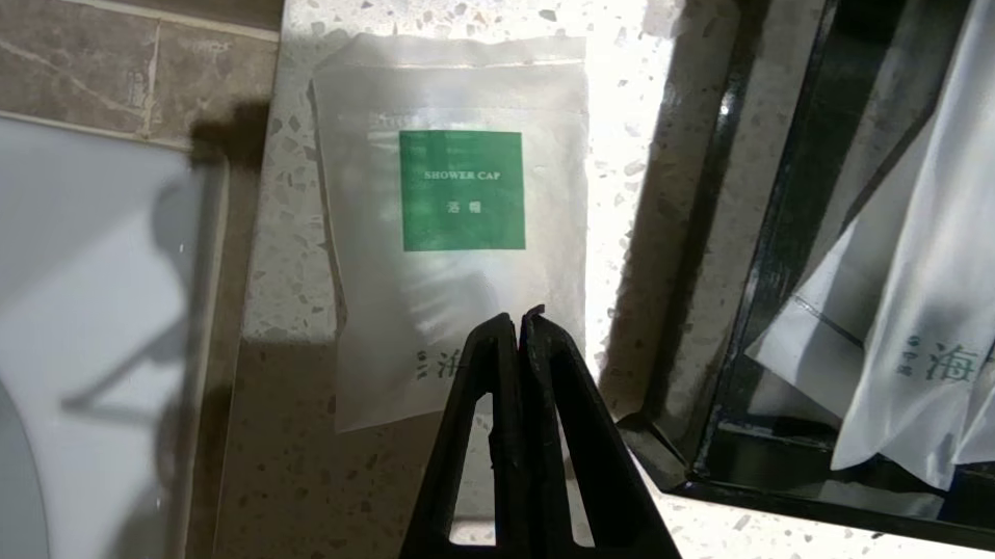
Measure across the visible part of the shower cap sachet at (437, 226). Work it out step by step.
True size ≈ 6.4 cm
Opposite edges: (329, 234), (585, 217)
Size in pixels = sqrt((585 - 329)^2 + (234 - 217)^2) = 257 px
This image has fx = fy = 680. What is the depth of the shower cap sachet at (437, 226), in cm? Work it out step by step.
Distance = focal length * true size / size in pixels = 680 * 6.4 / 257 = 16.9 cm
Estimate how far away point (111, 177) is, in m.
0.393
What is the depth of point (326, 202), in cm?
17.1
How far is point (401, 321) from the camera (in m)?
0.162
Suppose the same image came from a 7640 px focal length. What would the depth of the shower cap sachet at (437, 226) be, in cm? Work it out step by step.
Distance = focal length * true size / size in pixels = 7640 * 6.4 / 257 = 190.3 cm
